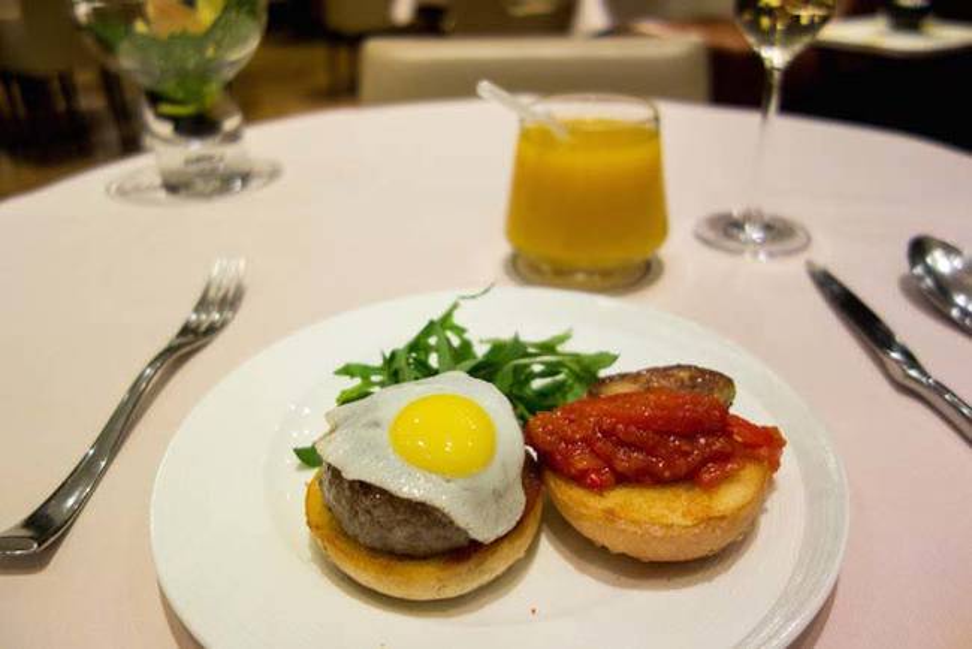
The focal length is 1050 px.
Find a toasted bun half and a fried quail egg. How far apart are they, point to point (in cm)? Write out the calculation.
Toasted bun half: at (426, 568), depth ≈ 34.4 cm
Fried quail egg: at (435, 449), depth ≈ 35.4 cm
Offset across the image ≈ 3.8 cm
Depth offset = 35.4 − 34.4 = 1.0 cm
Total distance = √(offset across the image² + depth offset²) = √(3.8² + 1.0²) = 3.9 cm
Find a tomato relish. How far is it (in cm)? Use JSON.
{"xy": [649, 440], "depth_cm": 37.4}
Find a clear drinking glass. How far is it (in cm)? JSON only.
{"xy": [588, 193], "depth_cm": 50.7}
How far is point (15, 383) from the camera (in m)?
0.453
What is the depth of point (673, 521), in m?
0.351
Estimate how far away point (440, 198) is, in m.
0.643
